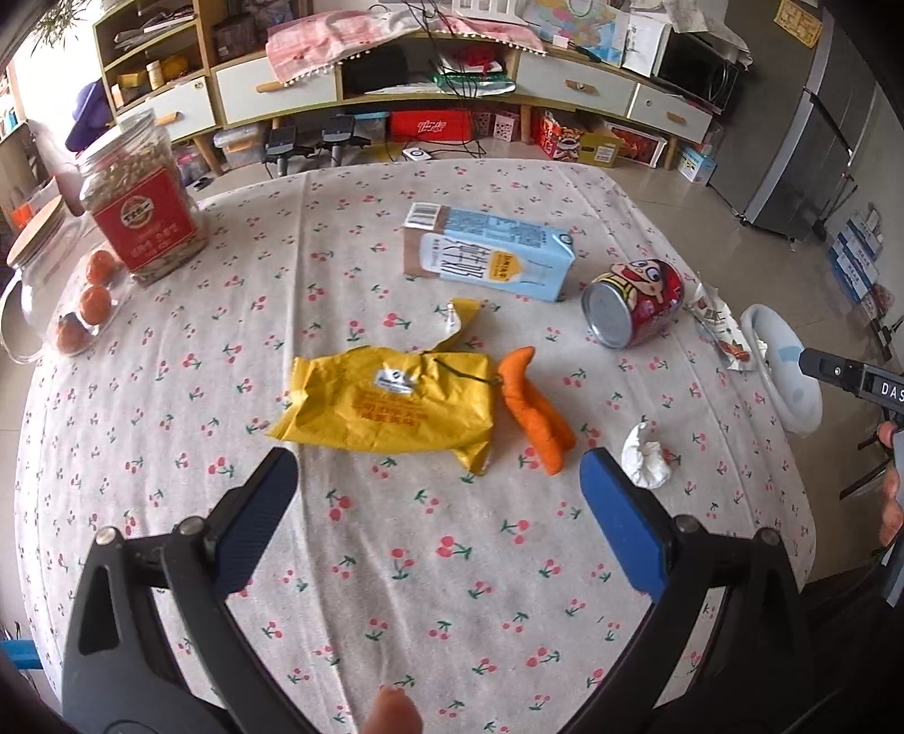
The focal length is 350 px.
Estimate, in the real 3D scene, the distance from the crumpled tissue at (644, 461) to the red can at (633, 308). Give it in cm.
approximately 10 centimetres
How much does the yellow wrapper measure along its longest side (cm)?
approximately 12 centimetres
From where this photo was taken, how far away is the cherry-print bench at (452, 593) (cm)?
approximately 15 centimetres
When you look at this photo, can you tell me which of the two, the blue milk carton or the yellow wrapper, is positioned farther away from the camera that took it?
the blue milk carton
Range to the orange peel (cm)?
approximately 19 centimetres
